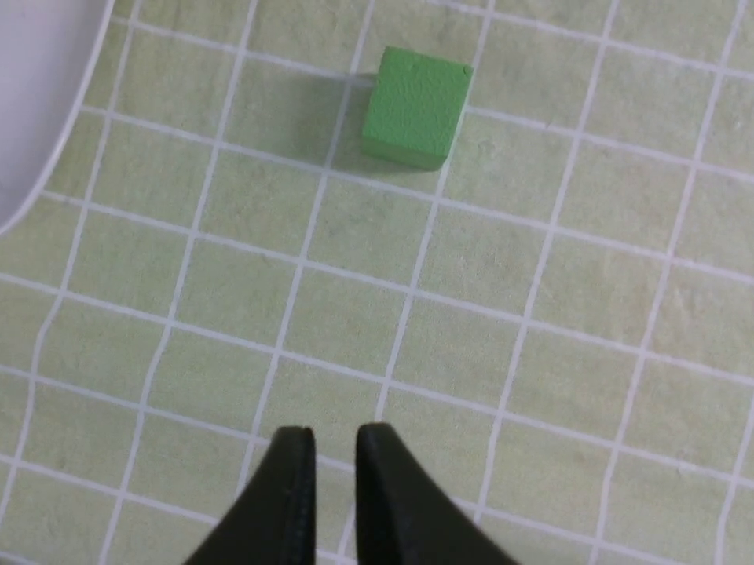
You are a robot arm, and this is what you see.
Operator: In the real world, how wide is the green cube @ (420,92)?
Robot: 1.3 inches
